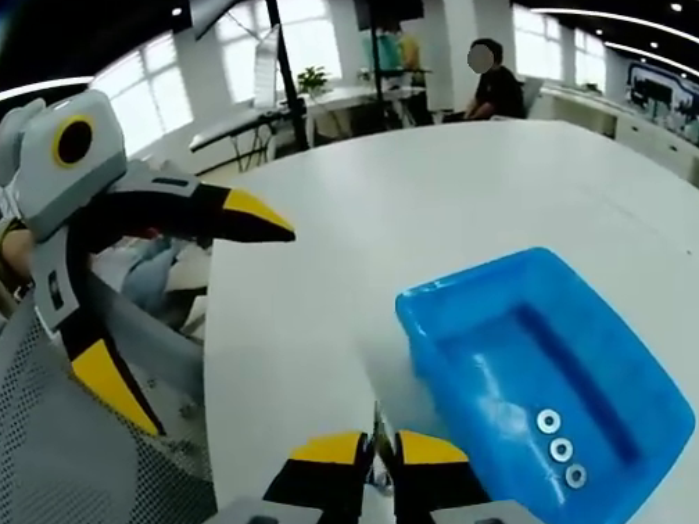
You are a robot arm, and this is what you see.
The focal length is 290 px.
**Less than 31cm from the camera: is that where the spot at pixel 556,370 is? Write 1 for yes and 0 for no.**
1

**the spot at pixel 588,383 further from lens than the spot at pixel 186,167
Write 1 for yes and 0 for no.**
0

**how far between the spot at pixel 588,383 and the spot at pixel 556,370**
about 3cm

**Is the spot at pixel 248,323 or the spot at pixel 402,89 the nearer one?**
the spot at pixel 248,323

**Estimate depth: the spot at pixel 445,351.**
about 18cm

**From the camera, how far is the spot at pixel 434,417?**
about 15cm

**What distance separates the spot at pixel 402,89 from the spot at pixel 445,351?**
about 215cm

